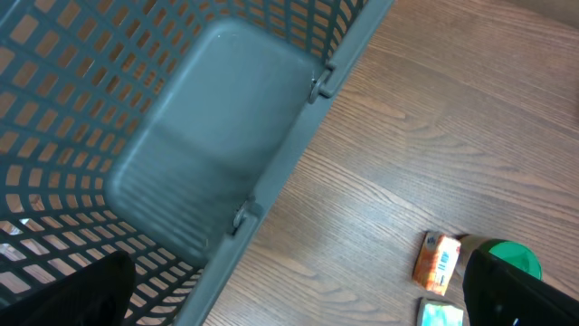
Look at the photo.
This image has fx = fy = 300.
(1) gripper has to go right for the green round cap at x=511, y=252?
Solution: Yes.
(2) Robot self-check: advance 20 centimeters in gripper direction; still short of the basket at x=167, y=95?
Solution: Yes.
(3) From the wrist camera view, is the basket at x=167, y=95 on the gripper's left side?
Solution: Yes.
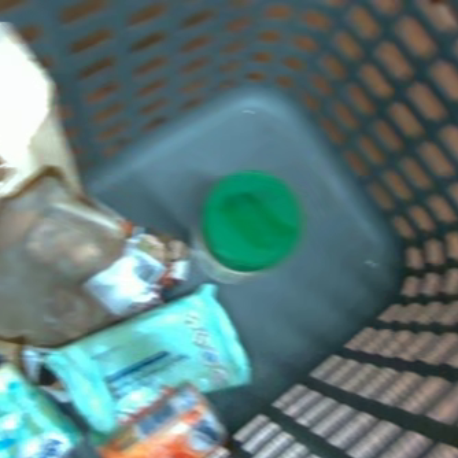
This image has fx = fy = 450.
(4) gripper has to go right for the green round cap at x=251, y=226?
Solution: Yes.
(5) Robot self-check: advance 13 centimeters in gripper direction; still short of the green round cap at x=251, y=226?
Solution: Yes.
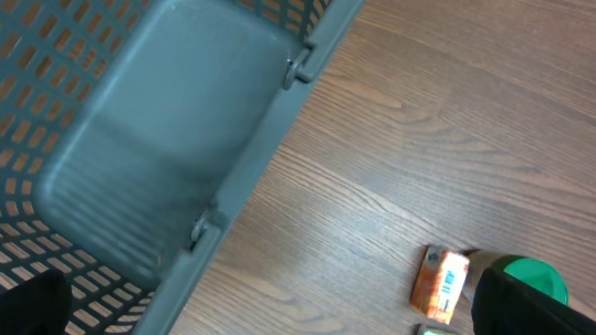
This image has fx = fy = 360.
(6) gripper has to go right for the basket at x=111, y=80?
Solution: No.
(7) Robot self-check: advance 19 centimeters in gripper direction; still short of the basket at x=111, y=80?
Solution: Yes.
